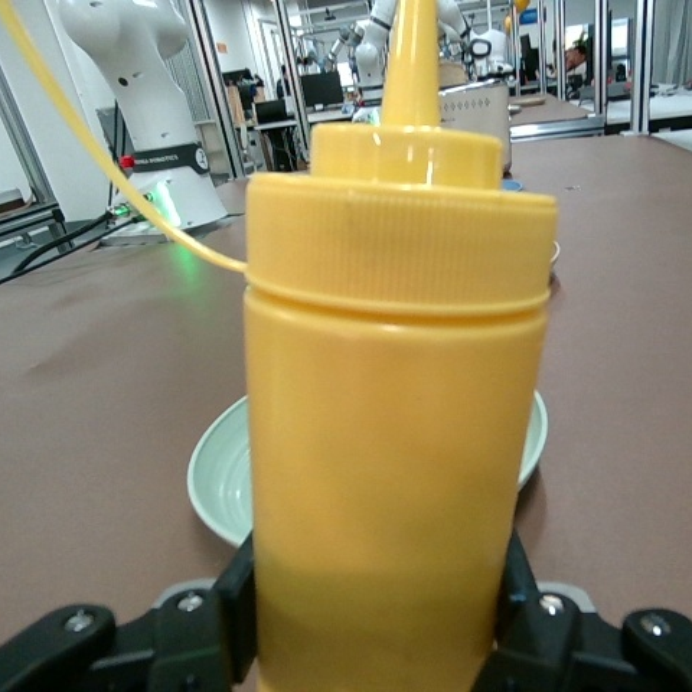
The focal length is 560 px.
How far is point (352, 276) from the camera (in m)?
0.09
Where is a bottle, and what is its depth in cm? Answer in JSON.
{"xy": [397, 418], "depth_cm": 9.7}
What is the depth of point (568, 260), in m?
0.61
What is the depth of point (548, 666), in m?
0.09
